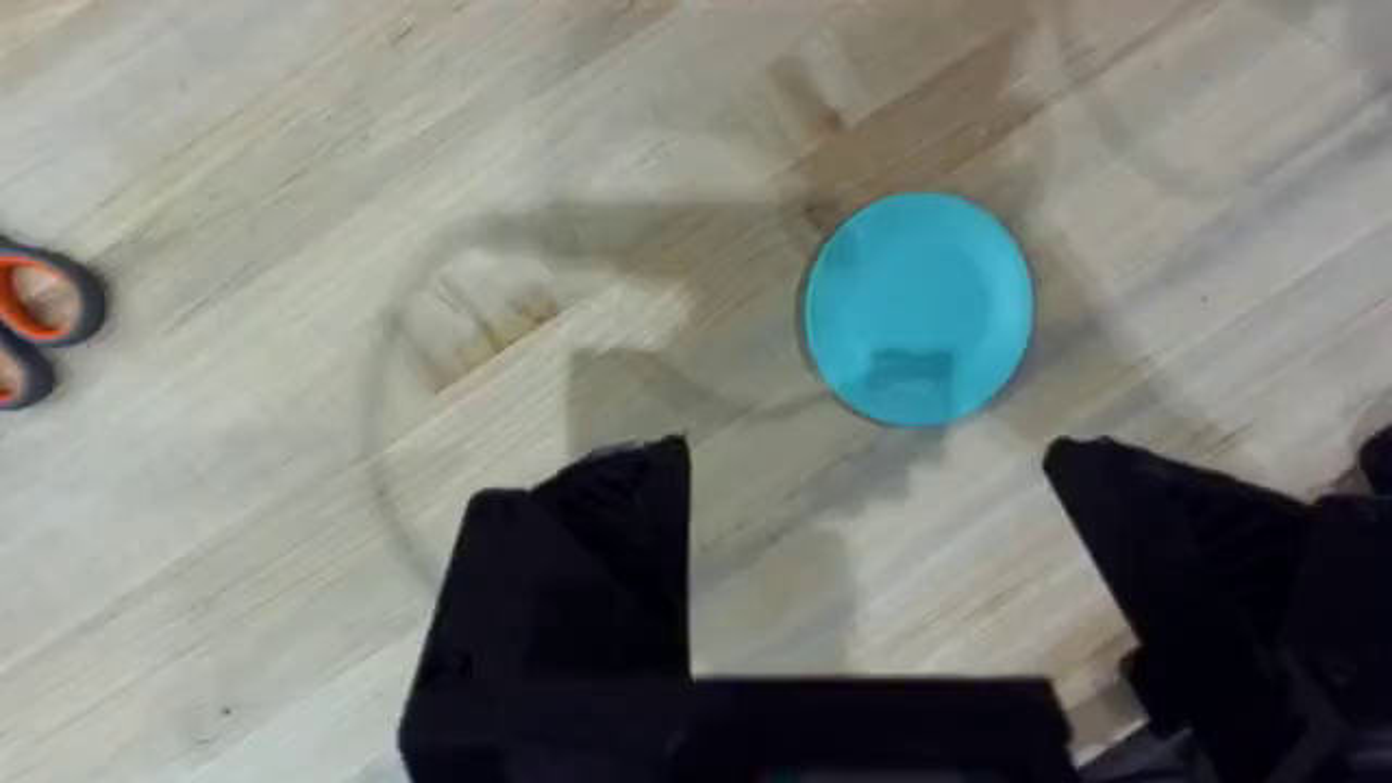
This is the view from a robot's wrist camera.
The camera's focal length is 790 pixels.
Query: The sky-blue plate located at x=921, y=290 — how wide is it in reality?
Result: 115 millimetres.
